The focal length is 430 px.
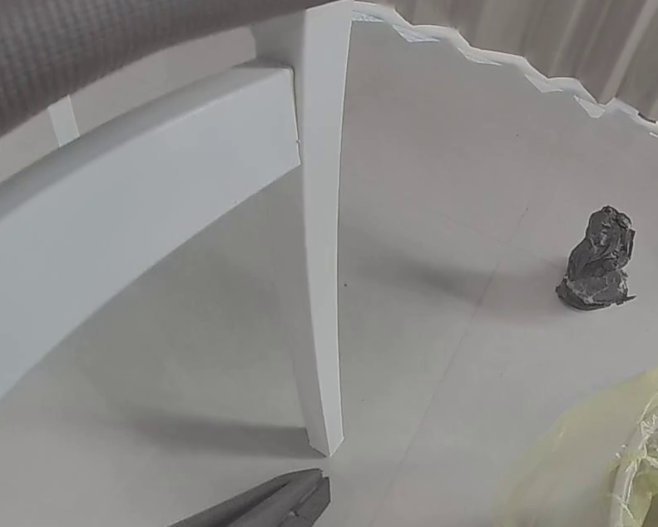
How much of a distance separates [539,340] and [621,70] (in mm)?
856

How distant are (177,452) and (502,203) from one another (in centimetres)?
59.7

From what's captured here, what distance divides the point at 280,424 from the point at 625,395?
1.165 ft

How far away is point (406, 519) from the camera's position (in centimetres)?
40.2

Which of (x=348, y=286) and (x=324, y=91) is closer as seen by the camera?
(x=324, y=91)

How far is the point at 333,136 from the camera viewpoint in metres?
0.187

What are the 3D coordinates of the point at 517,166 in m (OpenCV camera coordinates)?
(0.350, -0.191, 0.763)

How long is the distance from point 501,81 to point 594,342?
0.766 meters

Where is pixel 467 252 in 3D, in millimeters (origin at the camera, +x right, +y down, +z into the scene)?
(203, -16, 627)

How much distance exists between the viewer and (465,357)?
0.515 meters

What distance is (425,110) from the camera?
2.900 feet

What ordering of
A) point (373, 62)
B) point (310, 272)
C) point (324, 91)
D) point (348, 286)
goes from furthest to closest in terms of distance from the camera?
1. point (373, 62)
2. point (348, 286)
3. point (310, 272)
4. point (324, 91)

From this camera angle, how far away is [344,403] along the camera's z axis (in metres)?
0.489

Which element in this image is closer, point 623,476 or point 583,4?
point 623,476

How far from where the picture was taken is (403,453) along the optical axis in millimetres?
447

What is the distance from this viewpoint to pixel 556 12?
0.910 m

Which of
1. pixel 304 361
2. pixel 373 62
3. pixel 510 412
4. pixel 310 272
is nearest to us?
pixel 310 272

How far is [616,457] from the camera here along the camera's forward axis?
199mm

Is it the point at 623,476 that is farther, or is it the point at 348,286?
the point at 348,286

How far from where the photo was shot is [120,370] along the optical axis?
52.1 cm

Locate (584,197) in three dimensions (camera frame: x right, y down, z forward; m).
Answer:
(0.468, -0.128, 0.705)

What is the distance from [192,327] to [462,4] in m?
1.093

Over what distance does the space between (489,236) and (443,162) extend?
190 millimetres
